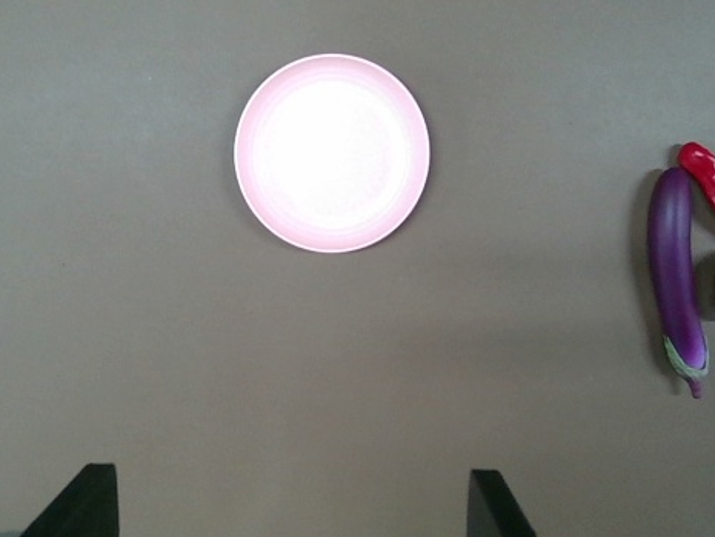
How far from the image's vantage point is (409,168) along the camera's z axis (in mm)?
619

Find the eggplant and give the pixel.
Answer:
(675, 274)

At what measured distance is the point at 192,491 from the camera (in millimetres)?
689

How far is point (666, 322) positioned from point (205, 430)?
52.4cm

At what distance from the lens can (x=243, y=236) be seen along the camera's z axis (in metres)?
0.64

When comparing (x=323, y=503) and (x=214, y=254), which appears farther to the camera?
(x=323, y=503)

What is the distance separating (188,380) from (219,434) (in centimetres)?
7.3

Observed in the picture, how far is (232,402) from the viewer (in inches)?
26.49

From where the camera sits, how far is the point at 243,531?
0.70 metres

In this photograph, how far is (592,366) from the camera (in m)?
0.68

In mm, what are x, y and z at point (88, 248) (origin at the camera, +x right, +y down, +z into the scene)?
(-295, -22, 640)

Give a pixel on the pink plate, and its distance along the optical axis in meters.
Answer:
(329, 154), 0.625 meters

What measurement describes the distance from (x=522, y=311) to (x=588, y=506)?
0.25m

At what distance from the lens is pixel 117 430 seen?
0.68m

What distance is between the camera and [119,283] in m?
0.65

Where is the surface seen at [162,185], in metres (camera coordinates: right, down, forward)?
(-0.210, -0.089, 0.631)

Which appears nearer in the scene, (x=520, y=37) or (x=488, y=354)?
(x=520, y=37)

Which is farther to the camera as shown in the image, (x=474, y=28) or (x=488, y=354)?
(x=488, y=354)

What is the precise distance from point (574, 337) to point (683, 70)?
0.987 ft
